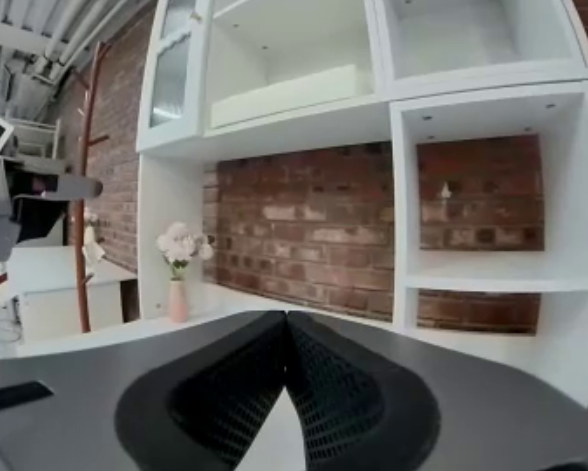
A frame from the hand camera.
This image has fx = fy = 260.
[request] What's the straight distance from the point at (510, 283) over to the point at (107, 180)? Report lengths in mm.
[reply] 2001 mm or so.
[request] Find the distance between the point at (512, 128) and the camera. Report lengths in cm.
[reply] Close to 37.1 cm.
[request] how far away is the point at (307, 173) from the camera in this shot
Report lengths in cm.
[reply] Looks like 76.1 cm.
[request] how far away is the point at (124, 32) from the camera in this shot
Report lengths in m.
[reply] The point at (124, 32) sits about 1.439 m away.
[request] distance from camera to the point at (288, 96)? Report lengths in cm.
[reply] The depth is 41.7 cm.
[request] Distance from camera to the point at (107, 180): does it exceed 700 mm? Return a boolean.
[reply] true
